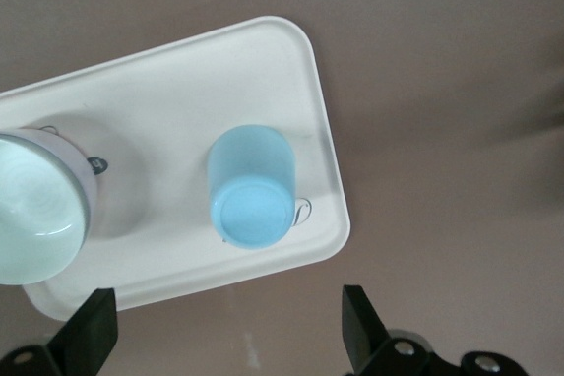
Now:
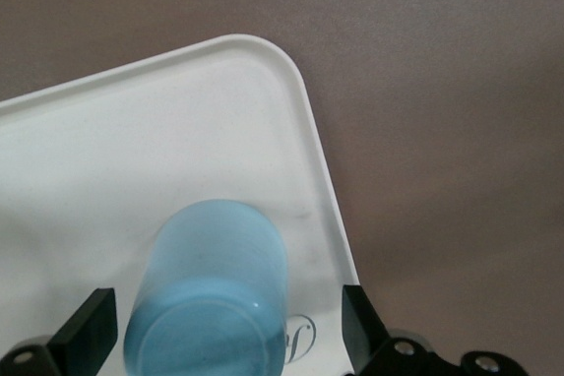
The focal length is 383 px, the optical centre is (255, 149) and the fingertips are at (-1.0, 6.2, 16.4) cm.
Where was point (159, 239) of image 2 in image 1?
[216, 150]
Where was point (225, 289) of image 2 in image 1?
[263, 180]
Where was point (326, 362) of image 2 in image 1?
[316, 226]
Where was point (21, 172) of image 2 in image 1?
[123, 105]
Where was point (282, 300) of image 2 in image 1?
[293, 187]
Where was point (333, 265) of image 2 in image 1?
[325, 168]
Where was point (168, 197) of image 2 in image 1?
[219, 122]
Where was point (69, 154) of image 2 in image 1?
[154, 94]
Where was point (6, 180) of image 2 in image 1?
[113, 110]
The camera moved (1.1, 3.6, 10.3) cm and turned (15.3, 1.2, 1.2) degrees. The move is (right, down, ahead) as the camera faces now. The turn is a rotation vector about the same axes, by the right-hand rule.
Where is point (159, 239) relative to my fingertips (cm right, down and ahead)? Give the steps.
Same point in image 1: (216, 150)
Lens distortion: small
With the camera's turn undone = (216, 150) rotated by (-15.3, -1.2, -1.2) degrees = (207, 256)
Shift in x = 207 − 159 = 48 px
Pixels from centre = 207 − 255 = -48 px
Depth = (focal length × move right − pixels from centre × move ahead) / shift = (383 × 1.1 − (-48) × 10.3) / 48 = (421.3 − (-494.4)) / 48 = 915.7 / 48 = 19.1 cm
Right of the camera = (x − centre x) × depth / focal length = (159 − 255) × 19.1 / 383 = -4.8 cm
Down from the camera = (y − centre y) × depth / focal length = (239 − 149) × 19.1 / 383 = 4.5 cm
Offset = (right, down, depth) − fingertips = (-4.8, 4.5, 19.1) − (-1.0, 6.2, 16.4) = (-3.8, -1.7, 2.7) cm
Between the fingers? no
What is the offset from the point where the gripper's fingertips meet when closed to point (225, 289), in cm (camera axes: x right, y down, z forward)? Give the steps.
Same point in image 1: (263, 180)
Lens distortion: small
With the camera's turn undone = (263, 180) rotated by (-15.3, -1.2, -1.2) degrees = (257, 288)
Shift in x = 257 − 225 = 32 px
Pixels from centre = 257 − 255 = 2 px
Depth = (focal length × move right − pixels from centre × move ahead) / shift = (383 × 1.1 − 2 × 10.3) / 32 = (421.3 − 20.6) / 32 = 400.7 / 32 = 12.5 cm
Right of the camera = (x − centre x) × depth / focal length = (225 − 255) × 12.5 / 383 = -1.0 cm
Down from the camera = (y − centre y) × depth / focal length = (289 − 149) × 12.5 / 383 = 4.6 cm
Offset = (right, down, depth) − fingertips = (-1.0, 4.6, 12.5) − (-1.0, 6.2, 16.4) = (0.0, -1.6, -3.9) cm
Between the fingers? no
